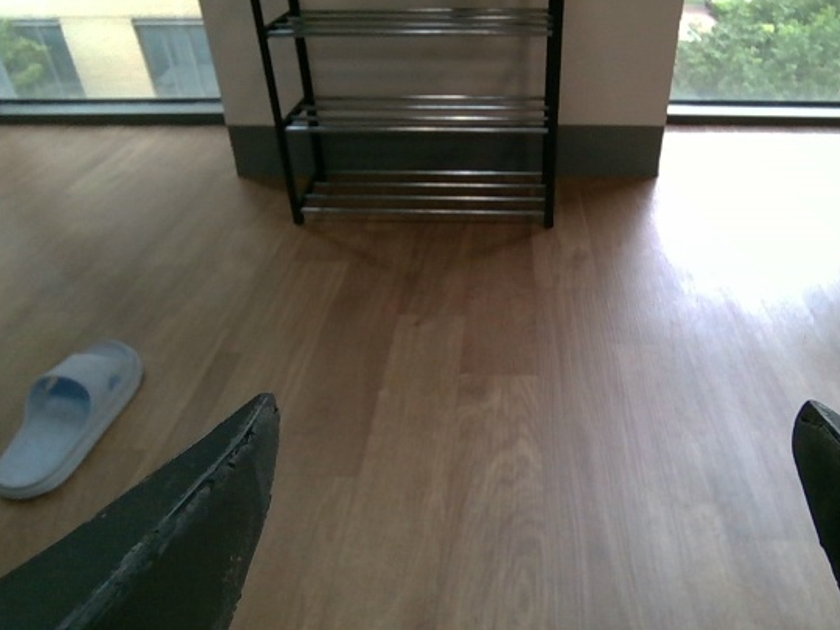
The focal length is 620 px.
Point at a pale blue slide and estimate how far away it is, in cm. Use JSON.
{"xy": [67, 417], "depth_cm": 76.2}
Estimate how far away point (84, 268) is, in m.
1.086
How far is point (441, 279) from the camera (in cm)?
104.9
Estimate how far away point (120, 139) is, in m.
1.599
